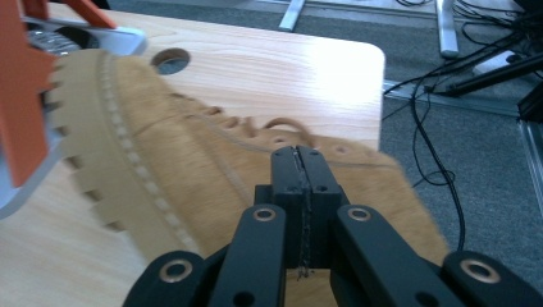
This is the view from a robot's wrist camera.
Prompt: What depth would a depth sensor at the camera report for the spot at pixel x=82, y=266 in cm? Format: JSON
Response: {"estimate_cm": 21.1}

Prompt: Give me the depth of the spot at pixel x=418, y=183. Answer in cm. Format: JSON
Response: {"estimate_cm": 90.2}

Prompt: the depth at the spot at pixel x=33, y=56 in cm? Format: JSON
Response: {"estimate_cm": 22.5}

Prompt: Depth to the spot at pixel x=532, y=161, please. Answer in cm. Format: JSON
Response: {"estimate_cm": 91.8}

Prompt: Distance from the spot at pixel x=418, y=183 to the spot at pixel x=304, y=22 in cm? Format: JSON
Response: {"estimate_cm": 97.0}

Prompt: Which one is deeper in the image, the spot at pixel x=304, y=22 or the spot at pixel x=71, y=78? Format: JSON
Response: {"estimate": "spot at pixel x=304, y=22"}

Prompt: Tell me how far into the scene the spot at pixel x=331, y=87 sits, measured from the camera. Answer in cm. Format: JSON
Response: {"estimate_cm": 30.1}

